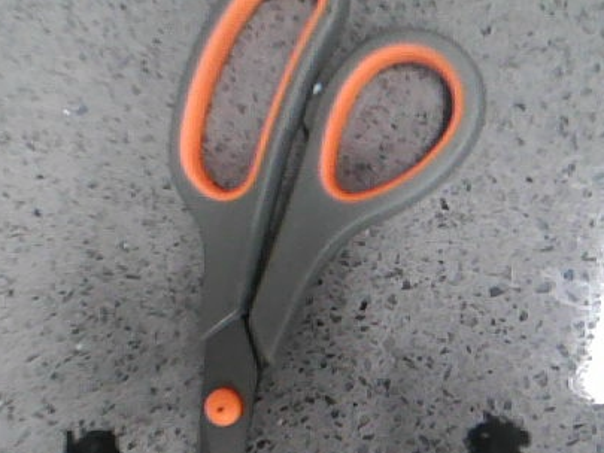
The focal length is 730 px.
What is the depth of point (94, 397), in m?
0.21
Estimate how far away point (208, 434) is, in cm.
20.0
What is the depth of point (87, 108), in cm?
21.5
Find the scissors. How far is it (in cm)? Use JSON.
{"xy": [269, 245], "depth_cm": 19.7}
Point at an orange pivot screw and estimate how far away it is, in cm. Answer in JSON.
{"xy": [222, 404], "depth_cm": 19.6}
